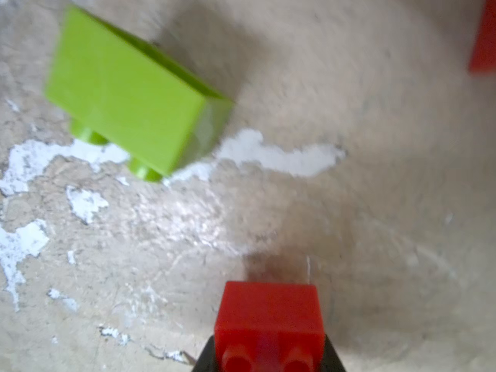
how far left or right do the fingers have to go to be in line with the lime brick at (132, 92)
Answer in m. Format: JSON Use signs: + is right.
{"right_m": -0.028}
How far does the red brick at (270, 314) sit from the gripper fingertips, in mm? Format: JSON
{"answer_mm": 26}
